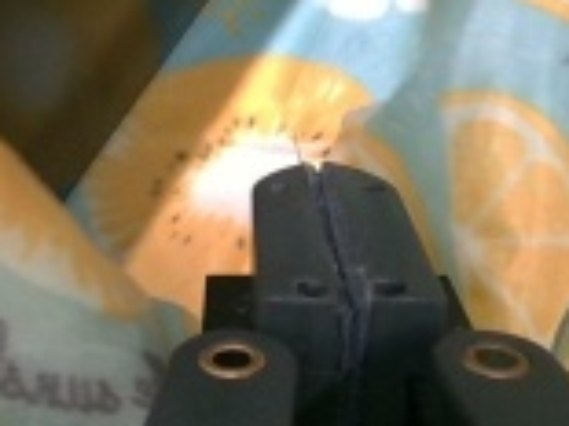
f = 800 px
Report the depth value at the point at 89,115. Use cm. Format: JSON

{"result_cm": 11.1}

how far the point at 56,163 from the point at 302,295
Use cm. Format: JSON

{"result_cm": 5.1}

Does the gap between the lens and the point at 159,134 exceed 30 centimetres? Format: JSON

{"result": false}

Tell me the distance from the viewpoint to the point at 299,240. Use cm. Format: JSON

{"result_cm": 8.2}

